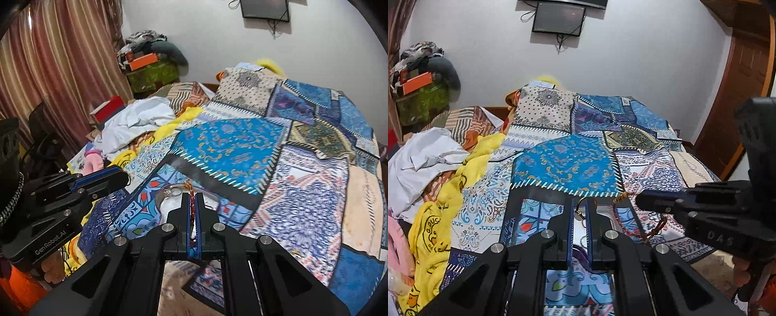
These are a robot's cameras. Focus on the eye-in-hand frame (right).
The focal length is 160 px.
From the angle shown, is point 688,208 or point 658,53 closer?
point 688,208

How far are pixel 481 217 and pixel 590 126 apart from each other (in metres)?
0.55

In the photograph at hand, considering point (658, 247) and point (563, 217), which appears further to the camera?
point (563, 217)

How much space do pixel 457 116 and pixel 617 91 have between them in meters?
1.38

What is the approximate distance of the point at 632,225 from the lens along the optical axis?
240 millimetres

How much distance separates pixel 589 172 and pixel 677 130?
1715 mm

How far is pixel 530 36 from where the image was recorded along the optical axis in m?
1.05

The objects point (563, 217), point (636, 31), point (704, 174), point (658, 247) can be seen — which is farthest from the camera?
point (636, 31)

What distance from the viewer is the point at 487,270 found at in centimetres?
4.9

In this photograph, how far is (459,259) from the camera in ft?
0.56

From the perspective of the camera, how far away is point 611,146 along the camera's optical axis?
1.601 feet

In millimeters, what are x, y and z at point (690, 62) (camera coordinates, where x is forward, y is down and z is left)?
(1318, -1085, -1234)

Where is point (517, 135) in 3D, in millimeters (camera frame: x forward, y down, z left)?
(528, -80, 222)

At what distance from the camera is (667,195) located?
13.4cm

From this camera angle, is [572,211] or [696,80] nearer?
[572,211]

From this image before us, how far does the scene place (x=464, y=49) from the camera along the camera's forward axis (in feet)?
3.08

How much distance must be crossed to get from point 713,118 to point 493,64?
2.58 m

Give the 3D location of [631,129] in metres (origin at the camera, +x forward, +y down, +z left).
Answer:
(0.586, -0.107, -0.185)

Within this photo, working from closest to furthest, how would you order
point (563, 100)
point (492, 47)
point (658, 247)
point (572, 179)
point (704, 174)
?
point (658, 247)
point (572, 179)
point (704, 174)
point (563, 100)
point (492, 47)

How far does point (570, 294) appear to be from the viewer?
14.3 centimetres

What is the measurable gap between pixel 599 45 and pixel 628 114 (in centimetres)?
86.5

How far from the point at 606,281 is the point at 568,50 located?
4.905 ft

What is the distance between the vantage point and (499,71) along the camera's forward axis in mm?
1177
